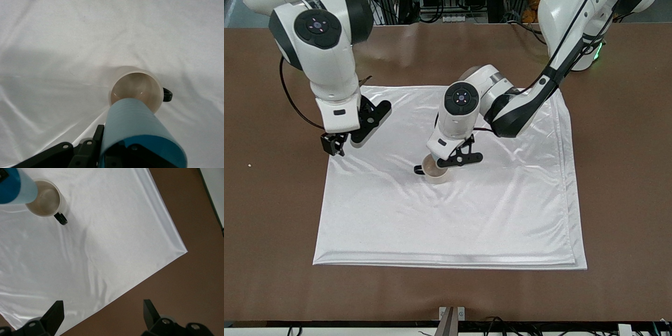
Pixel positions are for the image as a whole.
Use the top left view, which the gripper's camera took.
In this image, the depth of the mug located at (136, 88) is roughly 11.7 inches.
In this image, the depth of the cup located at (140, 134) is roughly 4.3 inches.
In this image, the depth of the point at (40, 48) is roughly 10.9 inches.
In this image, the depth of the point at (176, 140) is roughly 13.9 inches.
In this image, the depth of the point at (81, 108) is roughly 12.5 inches.
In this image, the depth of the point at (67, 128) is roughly 12.9 inches.
